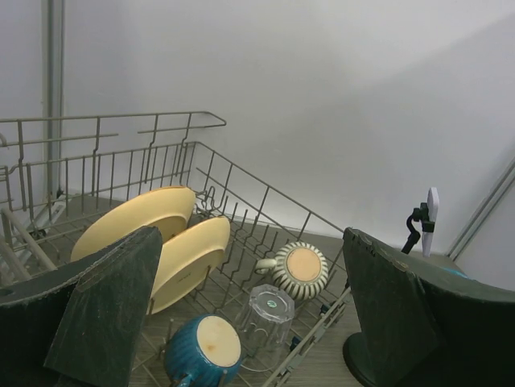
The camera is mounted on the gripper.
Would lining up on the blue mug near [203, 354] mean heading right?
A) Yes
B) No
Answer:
B)
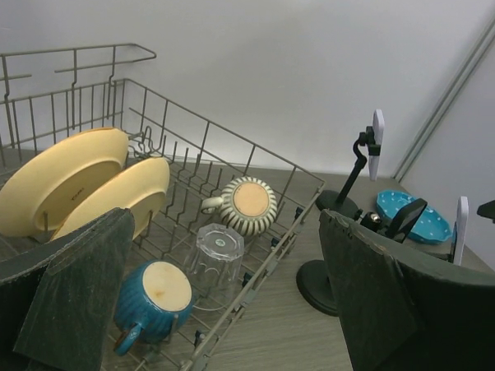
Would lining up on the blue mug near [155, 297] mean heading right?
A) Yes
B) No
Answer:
B)
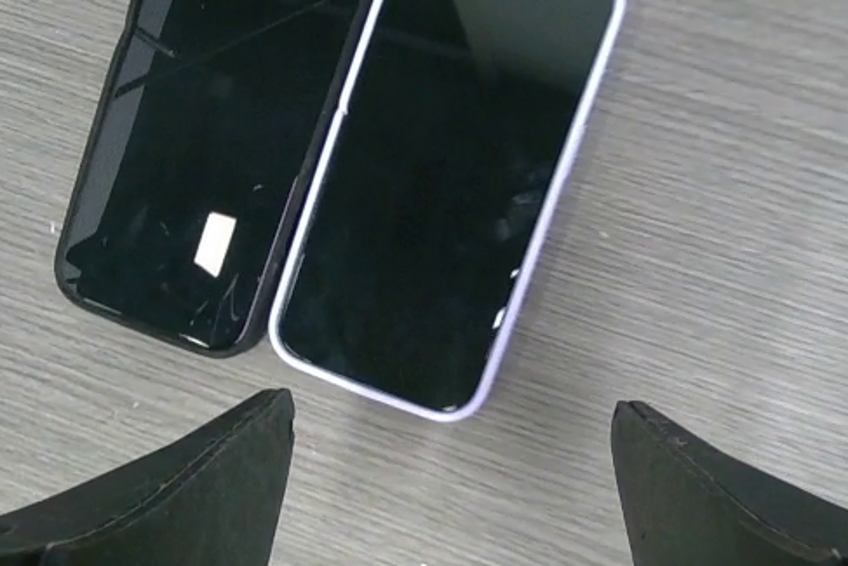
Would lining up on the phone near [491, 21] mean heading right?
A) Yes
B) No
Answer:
A)
